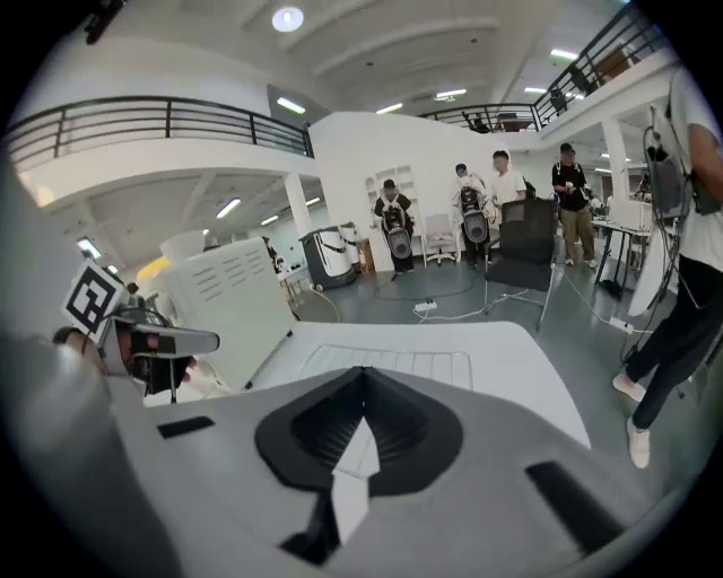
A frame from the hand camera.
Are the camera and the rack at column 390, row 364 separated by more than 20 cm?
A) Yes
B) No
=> A) Yes
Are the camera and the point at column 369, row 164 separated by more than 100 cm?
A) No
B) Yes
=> B) Yes
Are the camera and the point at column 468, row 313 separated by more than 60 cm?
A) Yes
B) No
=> A) Yes
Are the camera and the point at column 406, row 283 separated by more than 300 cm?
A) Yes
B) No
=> B) No
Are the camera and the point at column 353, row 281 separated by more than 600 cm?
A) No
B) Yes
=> A) No
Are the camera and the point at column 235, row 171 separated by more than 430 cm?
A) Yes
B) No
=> B) No
